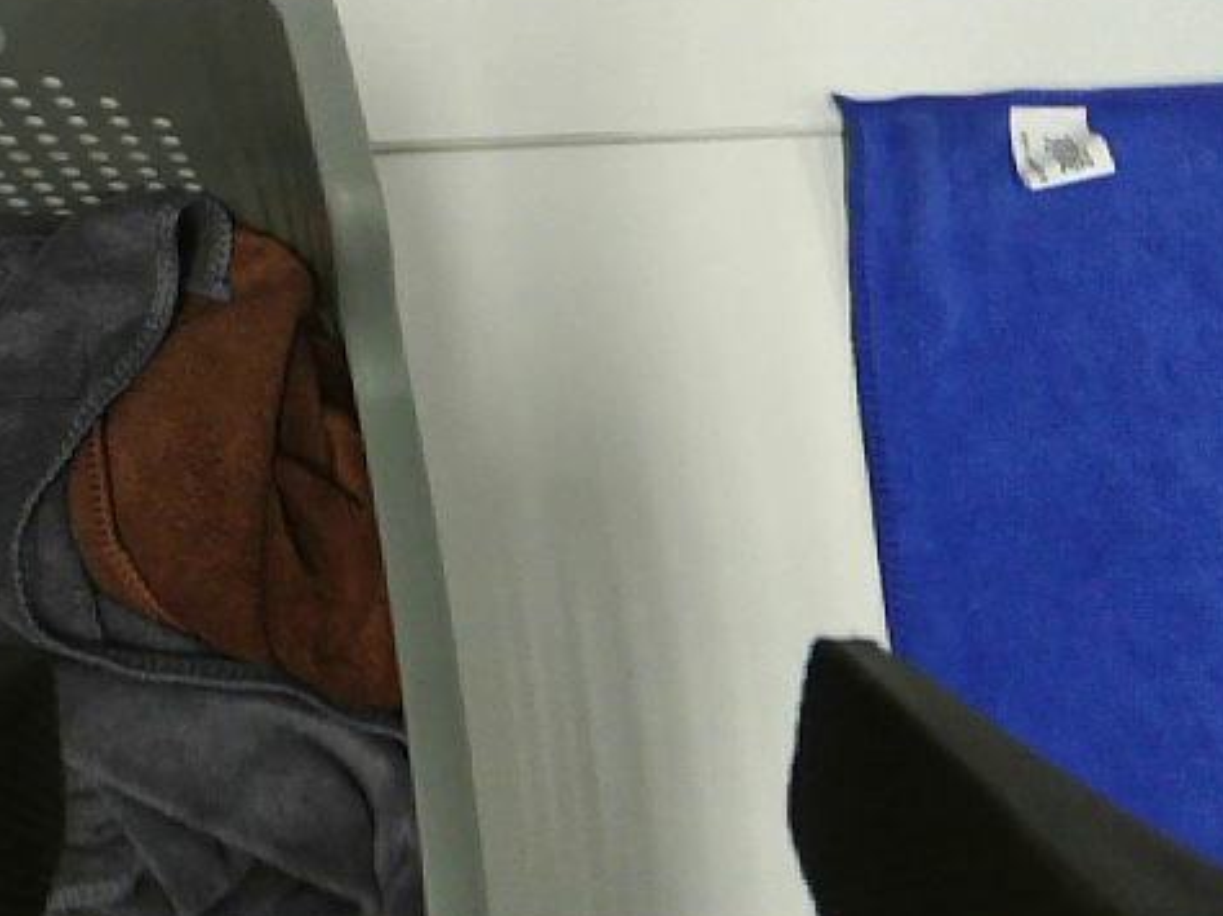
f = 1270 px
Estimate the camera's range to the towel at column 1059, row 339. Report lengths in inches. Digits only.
16.3

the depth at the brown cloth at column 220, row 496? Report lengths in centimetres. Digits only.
34.7

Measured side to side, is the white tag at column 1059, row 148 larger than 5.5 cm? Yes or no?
No

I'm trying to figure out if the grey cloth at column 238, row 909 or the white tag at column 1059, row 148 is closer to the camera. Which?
grey cloth

